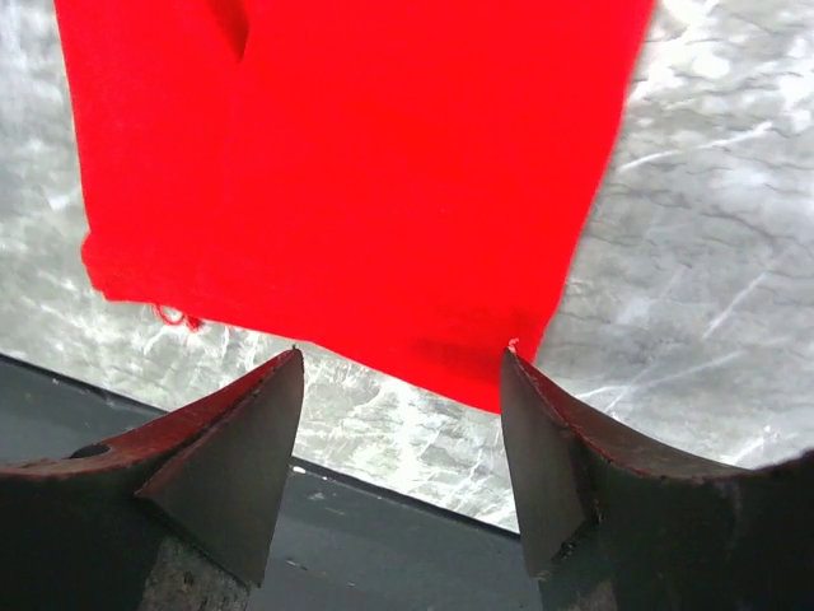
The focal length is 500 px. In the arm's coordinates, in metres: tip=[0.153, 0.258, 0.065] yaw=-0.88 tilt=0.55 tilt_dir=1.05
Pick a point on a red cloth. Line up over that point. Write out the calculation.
Red cloth: pixel (354, 177)
Going straight down, the gripper lands at: (432, 305)
Gap right in the picture ≈ -0.029 m
Gap up in the picture ≈ 0.048 m
Picture right, in the arm's axes = (cos(yaw), sin(yaw)) = (cos(-0.88), sin(-0.88)) = (0.637, -0.771)
Picture up, in the arm's axes = (-sin(yaw), cos(yaw)) = (0.771, 0.637)
Move = gap right * picture right + gap up * picture up = -0.029 * (0.637, -0.771) + 0.048 * (0.771, 0.637) = (0.019, 0.053) m
Goal = tip + move = (0.153, 0.258) + (0.019, 0.053) = (0.172, 0.311) m
Length of the move = sqrt(0.019^2 + 0.053^2) = 0.056 m
Lined up before moving (within 0.02 m)? 0.056 >= 0.02, so no
